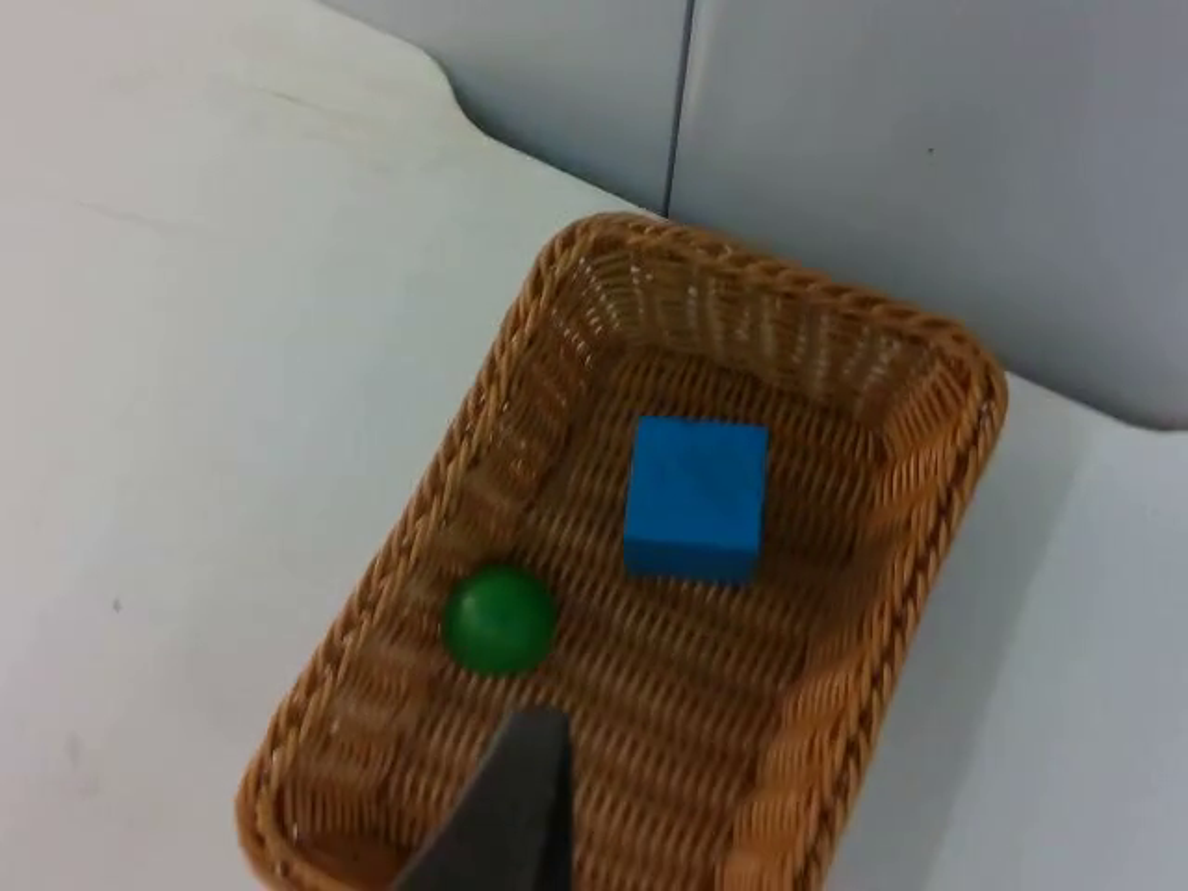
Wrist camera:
(1) To place a cup beside the blue cube near (x=695, y=490) on the side away from the green ball, should it go right or left of the blue cube near (x=695, y=490) in the image?
Solution: right
(2) From the camera's view, can you rule out the blue cube near (x=695, y=490) being to the right of the green ball?
Solution: no
